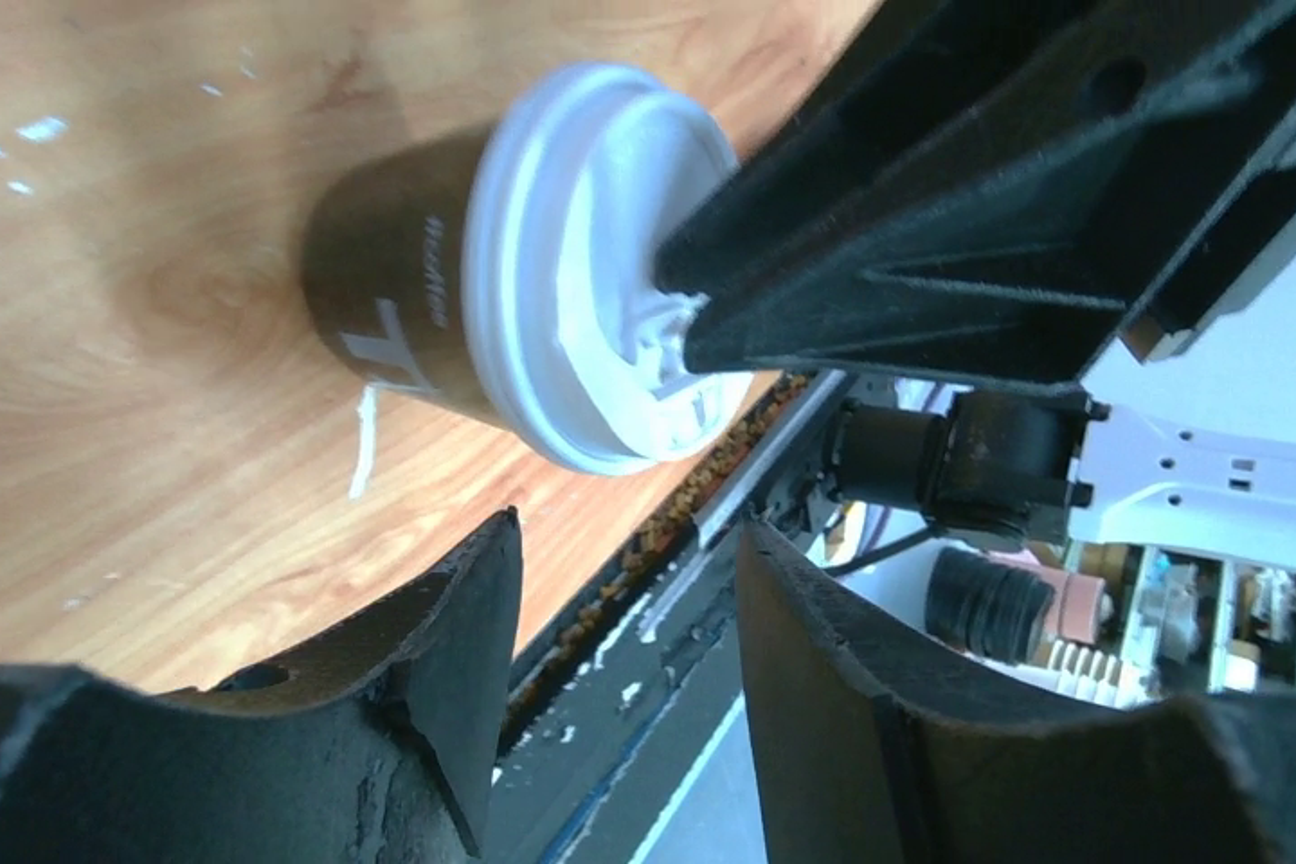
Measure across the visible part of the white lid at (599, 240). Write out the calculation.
Actual size: about 8.1 cm
Endpoints: (588, 63), (615, 475)
Apparent size = sqrt((615 - 588)^2 + (475 - 63)^2) = 413 px
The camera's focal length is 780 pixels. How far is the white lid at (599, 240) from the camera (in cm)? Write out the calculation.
Depth = focal length * actual size / apparent size = 780 * 8.1 / 413 = 15.3 cm
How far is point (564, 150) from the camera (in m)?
0.141
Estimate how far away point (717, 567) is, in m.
0.417
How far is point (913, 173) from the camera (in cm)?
12.7
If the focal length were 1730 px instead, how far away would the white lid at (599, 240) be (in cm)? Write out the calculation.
Depth = focal length * actual size / apparent size = 1730 * 8.1 / 413 = 33.9 cm
